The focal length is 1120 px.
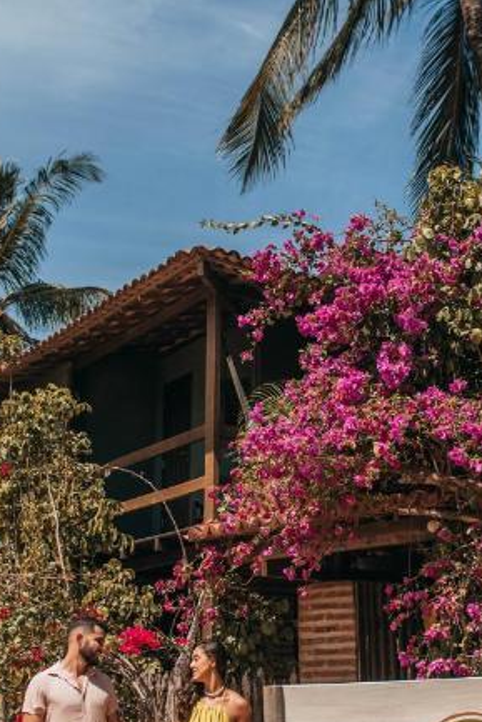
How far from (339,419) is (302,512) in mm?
652

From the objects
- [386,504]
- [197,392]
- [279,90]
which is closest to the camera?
[386,504]

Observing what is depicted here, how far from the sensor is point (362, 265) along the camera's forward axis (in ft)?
23.0

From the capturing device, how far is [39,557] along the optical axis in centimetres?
885

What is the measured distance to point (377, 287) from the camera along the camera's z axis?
6730mm

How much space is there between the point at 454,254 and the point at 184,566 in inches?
123

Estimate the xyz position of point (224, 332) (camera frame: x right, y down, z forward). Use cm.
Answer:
(-15, -25, 1034)

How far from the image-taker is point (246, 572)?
9048mm

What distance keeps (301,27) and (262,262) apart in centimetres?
473

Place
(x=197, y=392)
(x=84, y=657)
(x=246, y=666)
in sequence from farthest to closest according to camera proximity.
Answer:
(x=197, y=392), (x=246, y=666), (x=84, y=657)

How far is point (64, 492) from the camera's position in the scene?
9454 mm

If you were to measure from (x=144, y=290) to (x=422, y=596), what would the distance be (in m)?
4.96

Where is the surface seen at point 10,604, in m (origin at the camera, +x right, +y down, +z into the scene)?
(-1.67, 1.77, 8.16)

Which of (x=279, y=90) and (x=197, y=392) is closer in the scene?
(x=279, y=90)

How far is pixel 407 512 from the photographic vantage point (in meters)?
6.55

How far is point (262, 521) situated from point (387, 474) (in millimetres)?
876

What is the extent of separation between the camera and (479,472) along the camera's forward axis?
5961mm

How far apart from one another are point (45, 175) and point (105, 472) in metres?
14.7

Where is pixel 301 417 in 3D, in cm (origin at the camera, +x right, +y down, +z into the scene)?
(35, 34, 660)

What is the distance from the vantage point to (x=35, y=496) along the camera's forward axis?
9.54 meters

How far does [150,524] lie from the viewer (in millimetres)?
13203

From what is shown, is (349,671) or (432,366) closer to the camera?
(432,366)

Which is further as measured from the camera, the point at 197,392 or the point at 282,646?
the point at 197,392
